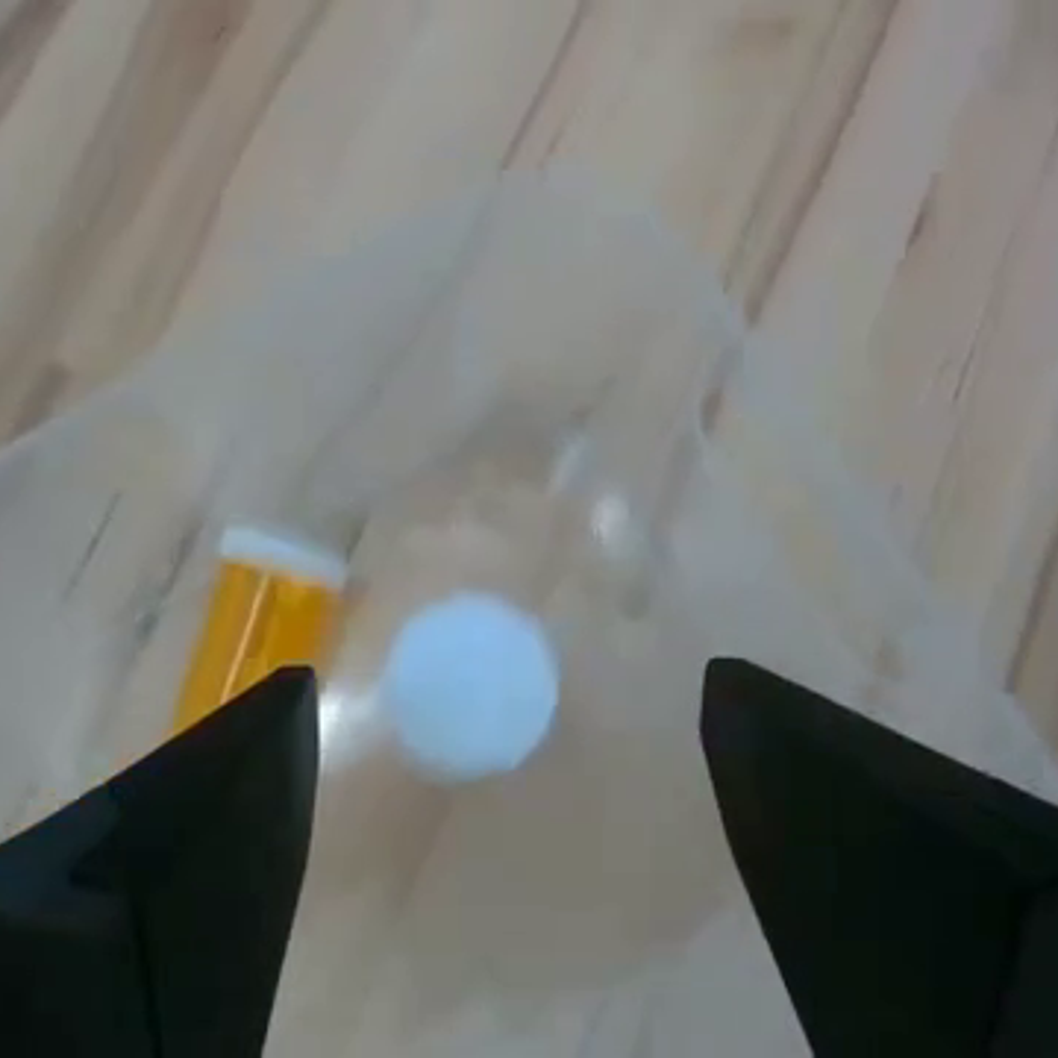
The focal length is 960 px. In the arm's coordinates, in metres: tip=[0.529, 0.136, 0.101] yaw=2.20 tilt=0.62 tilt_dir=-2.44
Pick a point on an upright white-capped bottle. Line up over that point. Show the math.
Upright white-capped bottle: at (471, 683)
Where the gripper would land: (497, 726)
Error right in the picture ≈ -0.004 m
Error up in the picture ≈ 0.007 m
Picture right, in the arm's axes = (cos(yaw), sin(yaw)) = (cos(2.20), sin(2.20)) = (-0.589, 0.808)
Picture up, in the arm's axes = (-sin(yaw), cos(yaw)) = (-0.808, -0.589)
Move = error right × picture right + error up × picture up = -0.004 × (-0.589, 0.808) + 0.007 × (-0.808, -0.589) = (-0.003, -0.007) m
Target = tip + move = (0.529, 0.136) + (-0.003, -0.007) = (0.526, 0.129) m
Distance to move = √((-0.003)² + (-0.007)²) = 0.008 m
Lined up before moving (within 0.02 m)? 0.008 < 0.02, so yes
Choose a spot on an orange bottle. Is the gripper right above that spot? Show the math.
Orange bottle: at (263, 624)
Where the gripper would land: (497, 726)
Error right in the picture ≈ -0.045 m
Error up in the picture ≈ 0.024 m
Picture right, in the arm's axes = (cos(yaw), sin(yaw)) = (cos(2.20), sin(2.20)) = (-0.589, 0.808)
Picture up, in the arm's axes = (-sin(yaw), cos(yaw)) = (-0.808, -0.589)
Move = error right × picture right + error up × picture up = -0.045 × (-0.589, 0.808) + 0.024 × (-0.808, -0.589) = (0.007, -0.050) m
Target = tip + move = (0.529, 0.136) + (0.007, -0.050) = (0.536, 0.086) m
Distance to move = √(0.007² + (-0.050)²) = 0.050 m
Lined up (within 0.02 m)? 0.050 ≥ 0.02, so no
